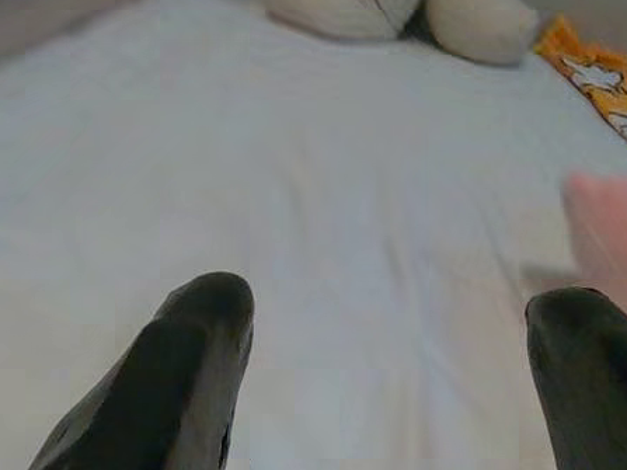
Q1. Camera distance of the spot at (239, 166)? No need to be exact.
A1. 56 centimetres

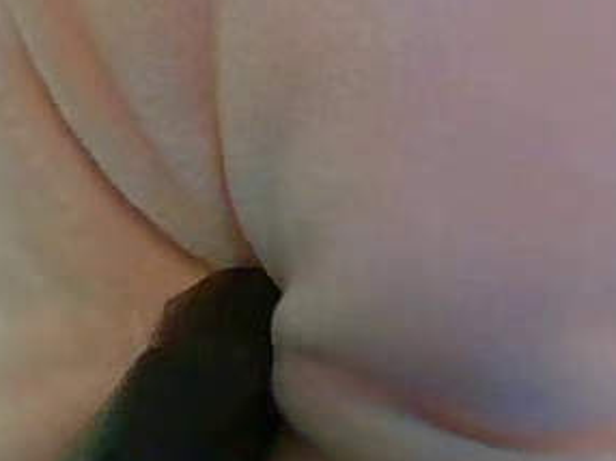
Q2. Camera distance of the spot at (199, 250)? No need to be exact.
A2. 10 centimetres

